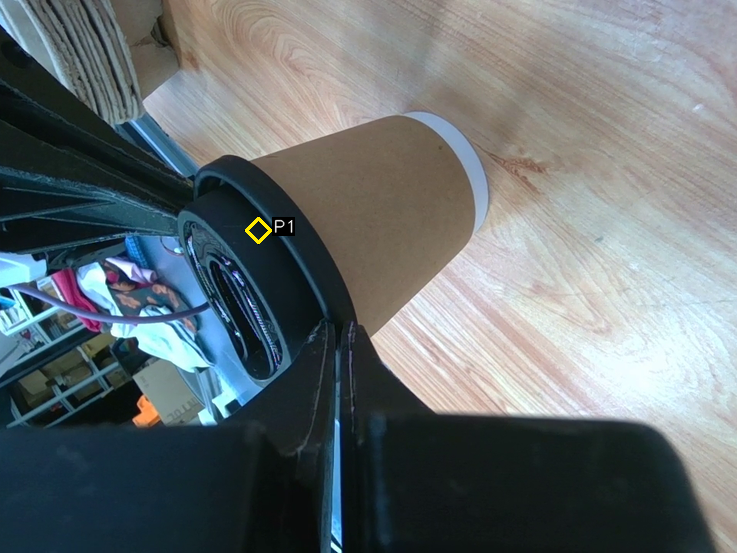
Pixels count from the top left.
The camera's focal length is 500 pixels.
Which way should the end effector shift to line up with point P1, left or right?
Should be left.
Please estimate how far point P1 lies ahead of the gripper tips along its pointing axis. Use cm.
1.8 cm.
